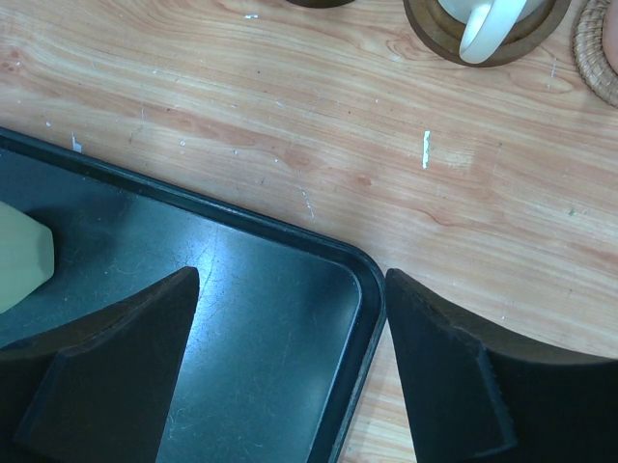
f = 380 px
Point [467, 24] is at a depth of 22.9 centimetres.
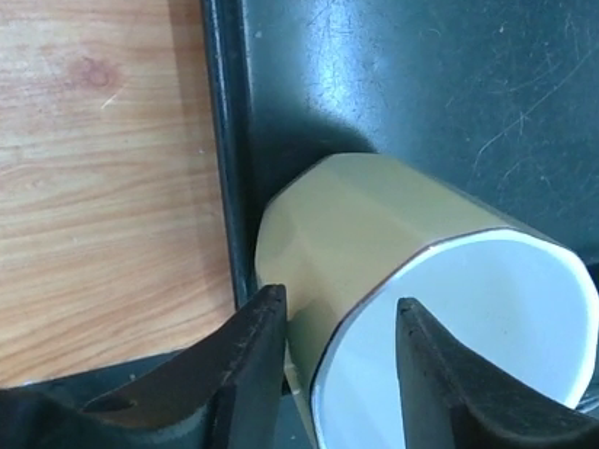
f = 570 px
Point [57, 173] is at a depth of 20.5 centimetres.
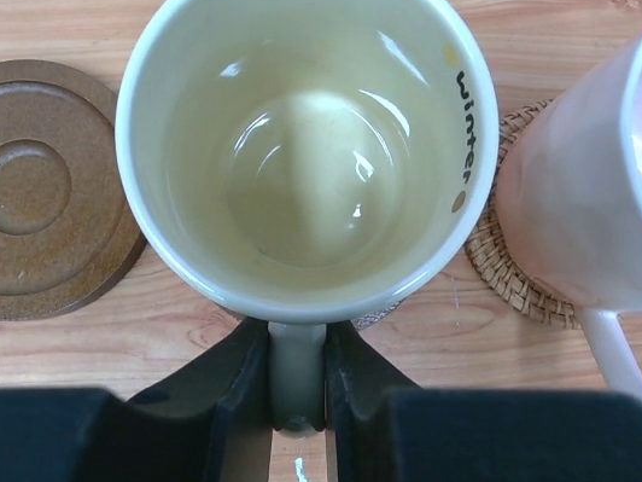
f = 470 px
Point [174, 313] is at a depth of 19.8 centimetres.
